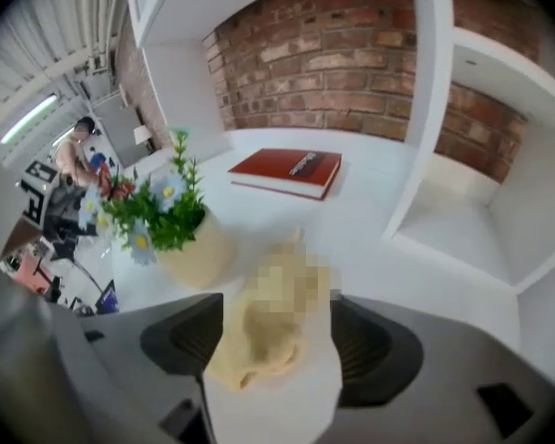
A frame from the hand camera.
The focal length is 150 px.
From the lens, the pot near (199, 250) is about 171mm away.
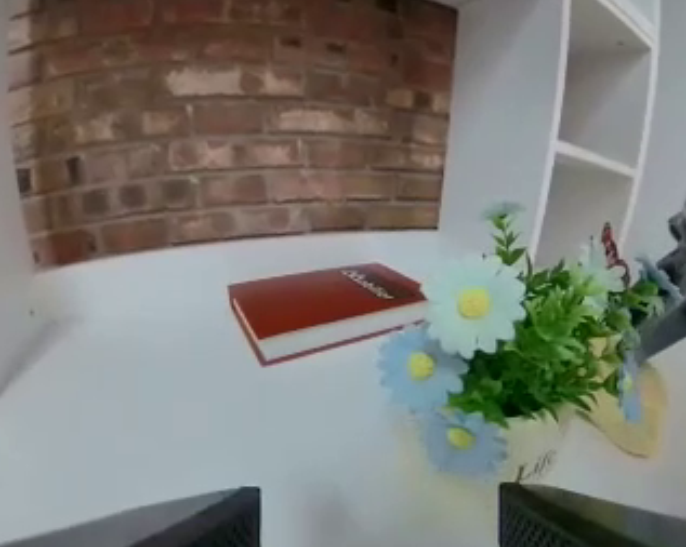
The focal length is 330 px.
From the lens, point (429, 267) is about 652mm away.
